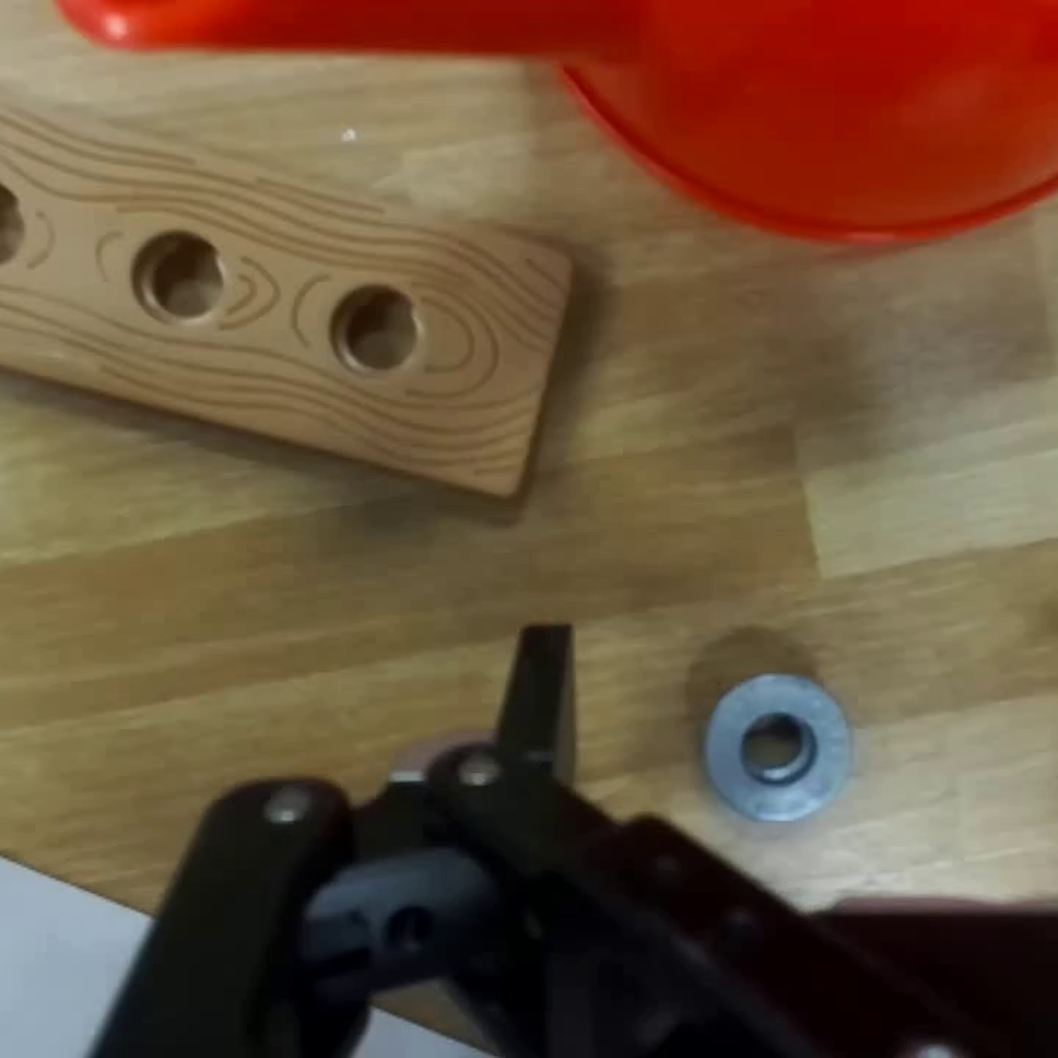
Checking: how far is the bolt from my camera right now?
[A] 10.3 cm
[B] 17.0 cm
[B]
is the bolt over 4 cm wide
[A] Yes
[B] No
[B]
